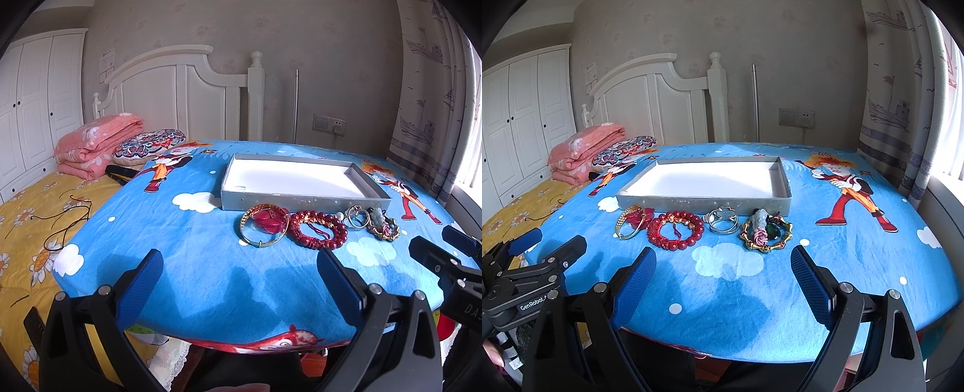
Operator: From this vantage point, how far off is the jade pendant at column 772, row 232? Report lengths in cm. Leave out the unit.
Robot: 23.3
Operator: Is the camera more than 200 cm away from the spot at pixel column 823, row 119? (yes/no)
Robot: No.
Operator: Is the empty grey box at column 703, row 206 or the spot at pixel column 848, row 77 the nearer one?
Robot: empty grey box at column 703, row 206
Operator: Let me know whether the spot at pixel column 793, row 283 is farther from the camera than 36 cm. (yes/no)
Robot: No.
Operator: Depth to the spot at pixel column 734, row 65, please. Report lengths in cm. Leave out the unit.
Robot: 79.3
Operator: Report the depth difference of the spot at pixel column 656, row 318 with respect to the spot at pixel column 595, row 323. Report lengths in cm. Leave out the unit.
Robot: 10.0
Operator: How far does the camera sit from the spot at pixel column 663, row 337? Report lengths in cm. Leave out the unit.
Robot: 12.6
